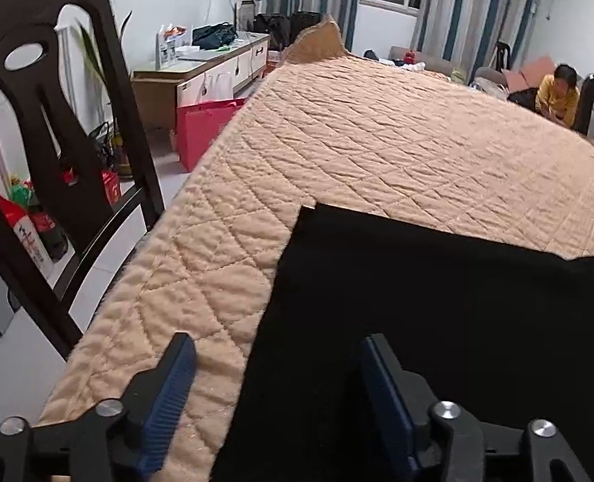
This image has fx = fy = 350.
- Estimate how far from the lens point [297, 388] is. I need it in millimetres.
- 116 mm or so.
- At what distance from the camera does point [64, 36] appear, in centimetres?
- 100.0 cm.
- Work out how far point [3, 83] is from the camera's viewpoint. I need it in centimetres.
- Roughly 28.1 cm from the viewpoint.
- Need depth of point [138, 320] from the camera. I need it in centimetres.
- The depth is 12.6 cm.
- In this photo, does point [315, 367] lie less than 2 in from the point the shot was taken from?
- Nope.
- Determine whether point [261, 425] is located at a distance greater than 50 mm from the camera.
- Yep.
